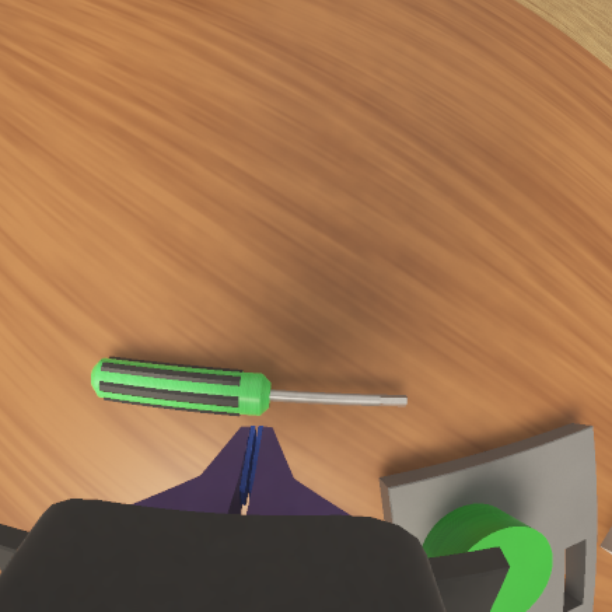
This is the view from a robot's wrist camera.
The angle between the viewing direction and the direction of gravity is 9°.
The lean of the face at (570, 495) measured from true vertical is 90°.
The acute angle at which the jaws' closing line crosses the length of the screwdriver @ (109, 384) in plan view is 3°.
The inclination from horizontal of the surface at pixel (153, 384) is 9°.
